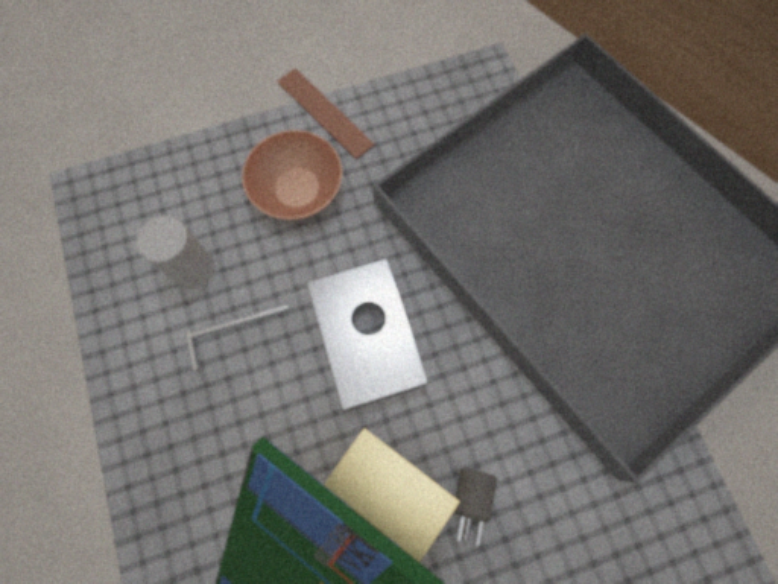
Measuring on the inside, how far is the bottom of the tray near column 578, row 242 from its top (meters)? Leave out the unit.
0.03
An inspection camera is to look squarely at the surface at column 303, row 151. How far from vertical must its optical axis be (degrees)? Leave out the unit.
43
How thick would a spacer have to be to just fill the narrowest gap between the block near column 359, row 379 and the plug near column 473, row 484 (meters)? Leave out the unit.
0.06
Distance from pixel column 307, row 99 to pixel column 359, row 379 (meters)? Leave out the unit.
0.26
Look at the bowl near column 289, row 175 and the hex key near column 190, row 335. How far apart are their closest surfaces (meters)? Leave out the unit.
0.07
